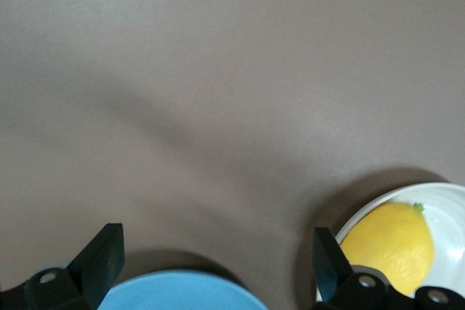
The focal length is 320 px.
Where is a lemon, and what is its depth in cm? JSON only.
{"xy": [390, 245], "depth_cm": 24.4}
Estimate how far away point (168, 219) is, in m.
0.272
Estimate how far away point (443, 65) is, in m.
0.289
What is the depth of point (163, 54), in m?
0.252
